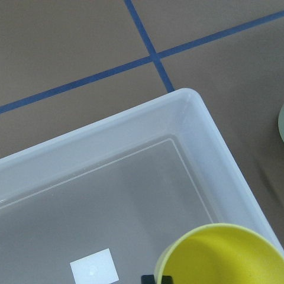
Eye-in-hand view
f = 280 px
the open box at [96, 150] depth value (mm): 300
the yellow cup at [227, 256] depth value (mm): 222
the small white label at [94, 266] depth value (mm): 297
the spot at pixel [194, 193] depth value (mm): 322
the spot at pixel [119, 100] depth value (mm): 356
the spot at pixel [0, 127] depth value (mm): 341
